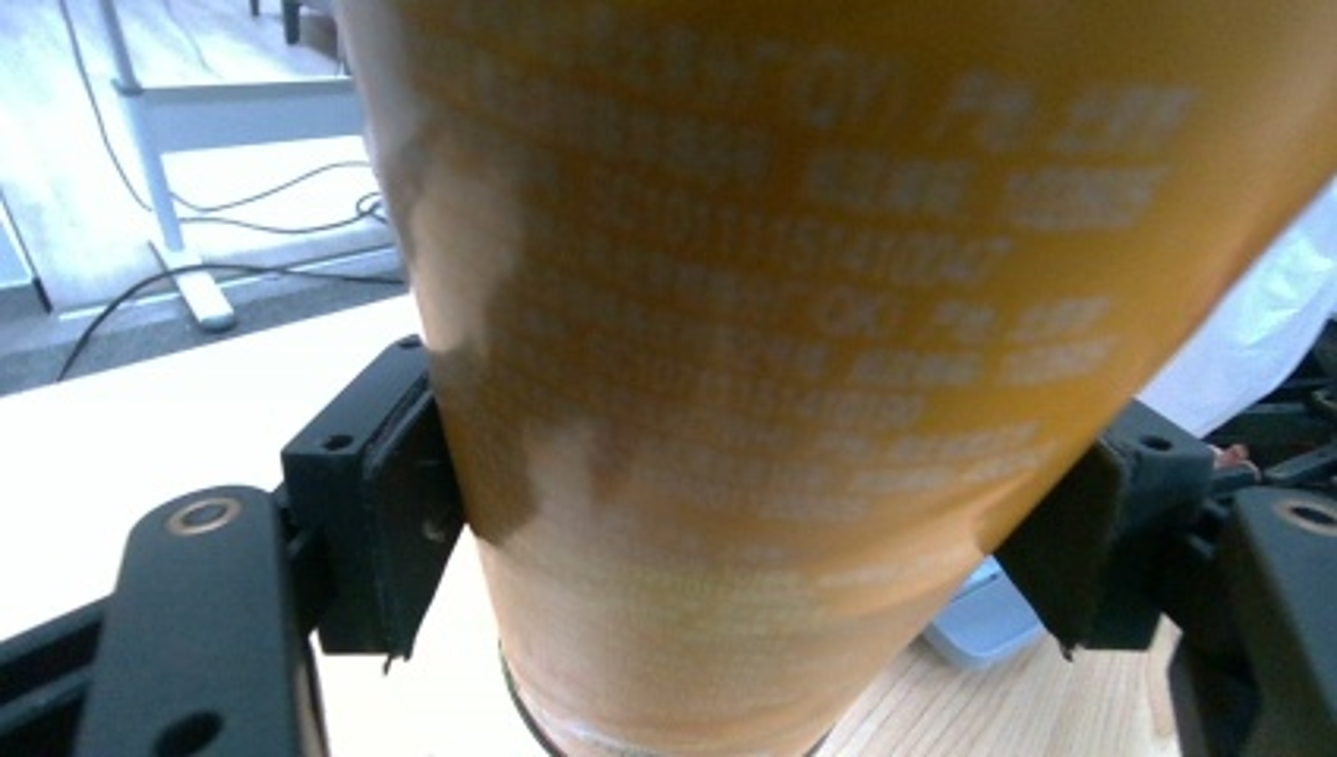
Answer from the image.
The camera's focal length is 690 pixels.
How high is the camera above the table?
The camera is at 0.271 metres.
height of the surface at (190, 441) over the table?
Its height is 0.000 metres.
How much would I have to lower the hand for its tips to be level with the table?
The tips are 0.206 metres up.
